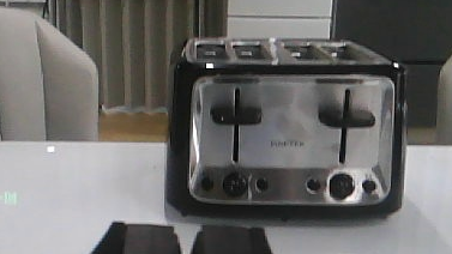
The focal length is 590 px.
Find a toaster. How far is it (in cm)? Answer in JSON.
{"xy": [287, 127], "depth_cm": 62.4}
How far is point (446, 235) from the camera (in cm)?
63.0
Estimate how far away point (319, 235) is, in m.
0.628
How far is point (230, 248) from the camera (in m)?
0.106
